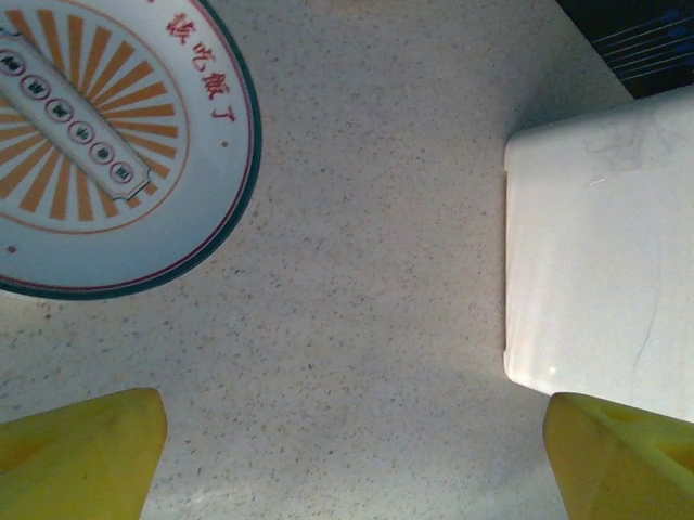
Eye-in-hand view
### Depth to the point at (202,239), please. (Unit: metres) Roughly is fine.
0.24 metres from the camera.

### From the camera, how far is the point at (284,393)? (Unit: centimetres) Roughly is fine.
Roughly 30 centimetres.

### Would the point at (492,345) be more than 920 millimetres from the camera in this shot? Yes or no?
No

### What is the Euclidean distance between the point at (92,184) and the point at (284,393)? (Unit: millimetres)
About 178 millimetres, straight-line.

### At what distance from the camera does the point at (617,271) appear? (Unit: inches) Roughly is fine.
Around 14 inches.

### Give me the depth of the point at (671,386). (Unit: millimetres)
I'd estimate 323 millimetres.

